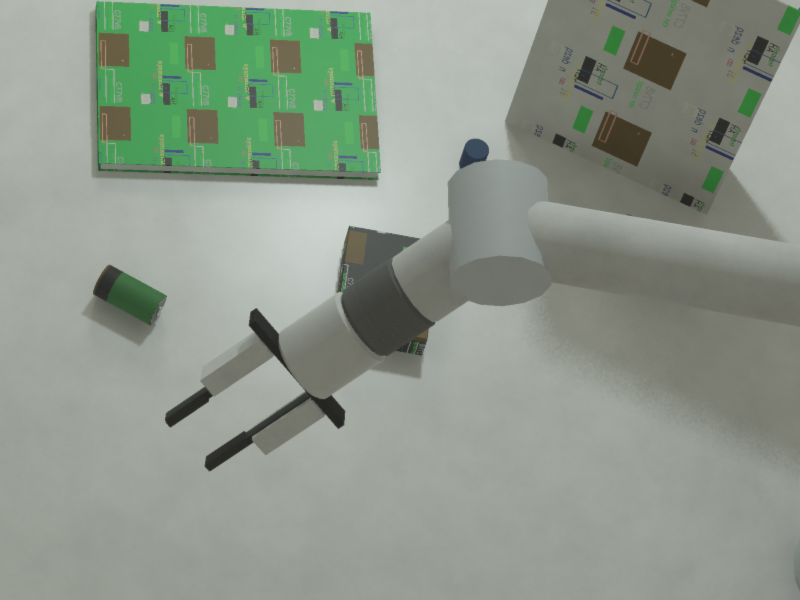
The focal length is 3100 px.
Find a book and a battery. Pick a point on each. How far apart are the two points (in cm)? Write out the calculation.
Book: pixel (235, 91), depth ≈ 245.1 cm
Battery: pixel (129, 294), depth ≈ 233.3 cm
Gap in the image plane ≈ 17.6 cm
Depth gap = 245.1 - 233.3 = 11.8 cm
Distance = √(gap in the image plane² + depth gap²) = √(17.6² + 11.8²) = 21.2 cm
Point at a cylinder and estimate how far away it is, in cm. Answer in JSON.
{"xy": [474, 152], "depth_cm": 244.4}
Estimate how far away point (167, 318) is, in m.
2.356
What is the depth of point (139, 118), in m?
2.424
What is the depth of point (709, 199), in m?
2.462
